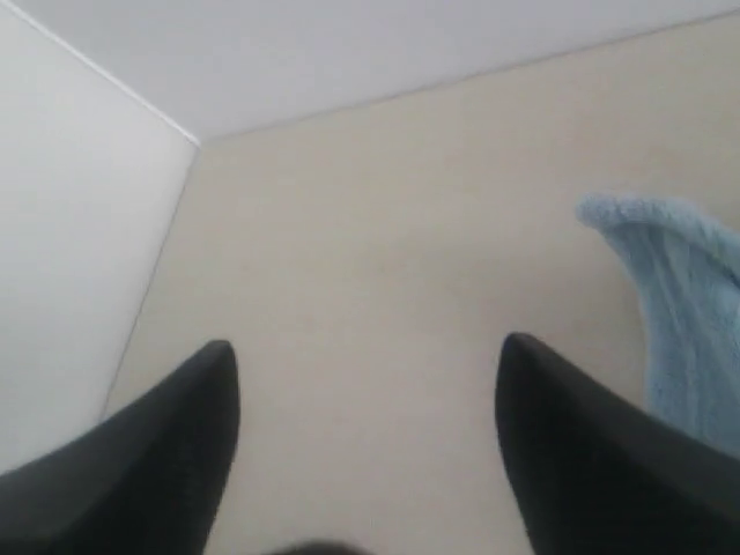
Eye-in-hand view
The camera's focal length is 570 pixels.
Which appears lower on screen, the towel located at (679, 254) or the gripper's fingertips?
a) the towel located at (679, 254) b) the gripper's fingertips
b
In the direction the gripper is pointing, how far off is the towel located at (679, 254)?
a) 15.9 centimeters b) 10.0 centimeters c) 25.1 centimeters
a
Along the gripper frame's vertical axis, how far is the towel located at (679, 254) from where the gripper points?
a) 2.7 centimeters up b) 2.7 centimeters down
b
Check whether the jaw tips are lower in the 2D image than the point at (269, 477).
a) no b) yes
a
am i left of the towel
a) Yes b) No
a
